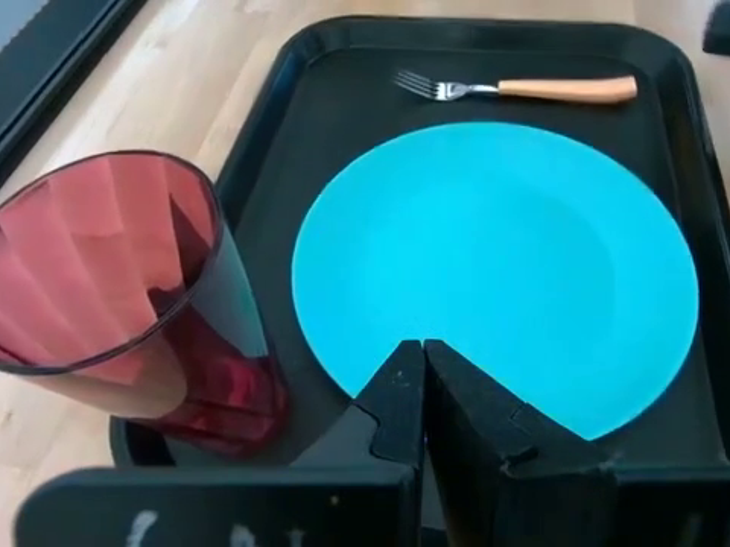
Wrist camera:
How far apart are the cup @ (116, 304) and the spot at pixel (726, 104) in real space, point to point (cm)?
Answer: 47.3
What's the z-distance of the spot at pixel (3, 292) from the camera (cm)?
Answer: 17.5
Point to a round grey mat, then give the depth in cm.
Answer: no round grey mat in this image
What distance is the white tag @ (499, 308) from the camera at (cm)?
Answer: no white tag in view
